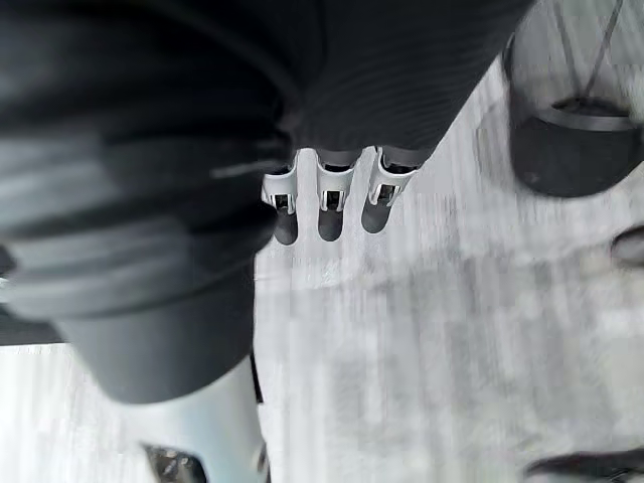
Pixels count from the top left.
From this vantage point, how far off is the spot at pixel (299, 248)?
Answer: about 27.9 inches
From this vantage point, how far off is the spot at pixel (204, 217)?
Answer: about 2.1 inches
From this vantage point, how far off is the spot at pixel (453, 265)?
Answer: about 21.0 inches
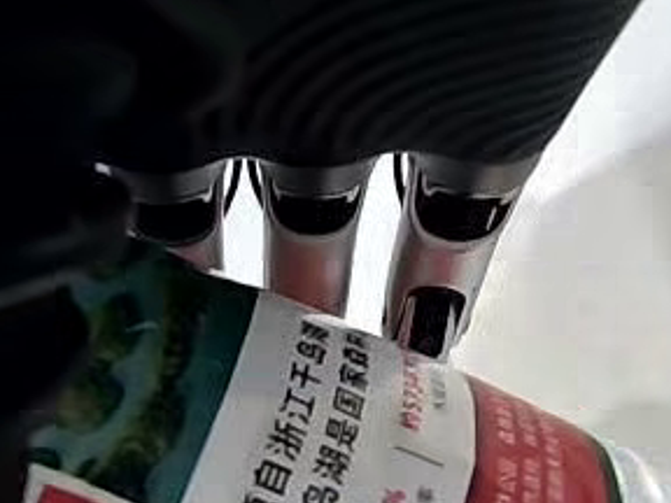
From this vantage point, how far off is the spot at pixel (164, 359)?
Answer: about 3.4 inches
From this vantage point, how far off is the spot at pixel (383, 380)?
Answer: about 3.8 inches
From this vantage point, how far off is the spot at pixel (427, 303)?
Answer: about 5.6 inches
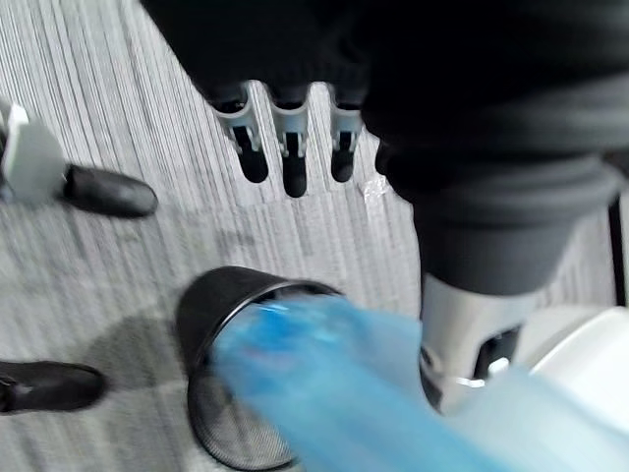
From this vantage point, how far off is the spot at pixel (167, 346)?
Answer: about 18.9 inches
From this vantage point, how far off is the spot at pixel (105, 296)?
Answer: about 17.4 inches
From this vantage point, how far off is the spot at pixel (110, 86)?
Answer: about 17.2 inches
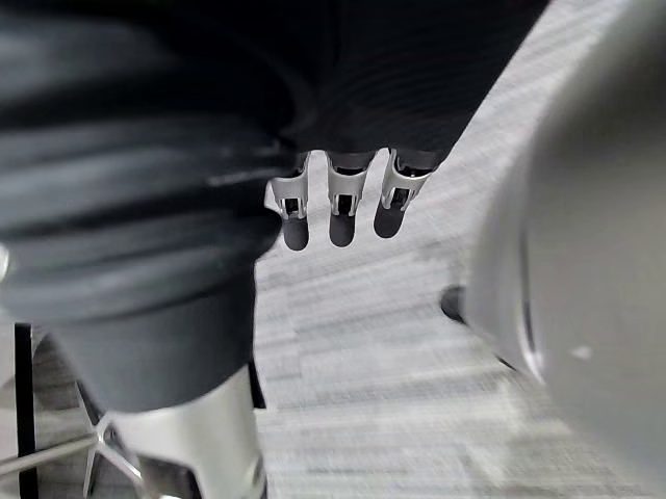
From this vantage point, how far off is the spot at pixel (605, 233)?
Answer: about 5.2 inches
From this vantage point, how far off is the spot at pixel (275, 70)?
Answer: about 1.7 inches
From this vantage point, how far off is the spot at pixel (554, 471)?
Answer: about 17.5 inches
